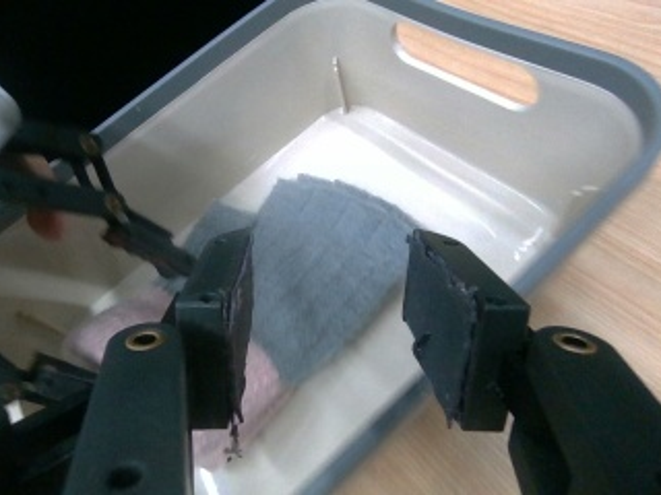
Q1. I'd like the distance from the camera to the folded glove @ column 319, row 269.
[a] 37.0 cm [b] 13.2 cm [c] 22.1 cm
A1. c

Q2. In this picture, how far from the camera is the spot at pixel column 635, row 240?
[a] 40.2 cm [b] 22.8 cm [c] 70.7 cm
A2. b

Q3. Between the spot at pixel column 422, row 159 and the folded glove @ column 319, row 269, how far is it?
[a] 4.8 cm [b] 21.3 cm [c] 44.8 cm [d] 10.2 cm
A3. d

Q4. Tell me the distance from the viewpoint to the spot at pixel column 465, row 254.
[a] 81.2 cm [b] 9.1 cm [c] 18.9 cm [d] 39.2 cm
A4. b

Q5. I want to know how far the spot at pixel column 71, row 207 is from the camera.
[a] 24.0 cm [b] 14.6 cm
A5. b

Q6. What is the direct line distance between the spot at pixel column 259, row 104 and the spot at pixel column 71, row 207?
[a] 15.0 cm [b] 22.7 cm [c] 9.9 cm
A6. a

Q7. quick q: the spot at pixel column 205, row 359 farther from cam than the spot at pixel column 422, row 159?
[a] Yes [b] No
A7. b

